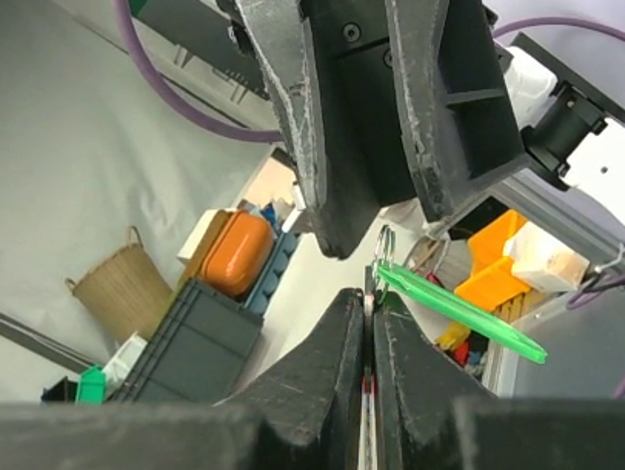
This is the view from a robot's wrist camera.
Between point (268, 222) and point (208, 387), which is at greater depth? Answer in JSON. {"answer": "point (268, 222)"}
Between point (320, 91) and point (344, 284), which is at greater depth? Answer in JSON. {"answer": "point (344, 284)"}
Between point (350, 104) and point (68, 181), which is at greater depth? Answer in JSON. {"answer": "point (68, 181)"}
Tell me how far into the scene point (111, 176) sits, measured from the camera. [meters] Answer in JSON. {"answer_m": 2.82}
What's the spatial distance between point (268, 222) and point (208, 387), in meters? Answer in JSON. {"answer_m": 0.79}
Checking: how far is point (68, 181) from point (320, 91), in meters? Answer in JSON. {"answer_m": 2.78}
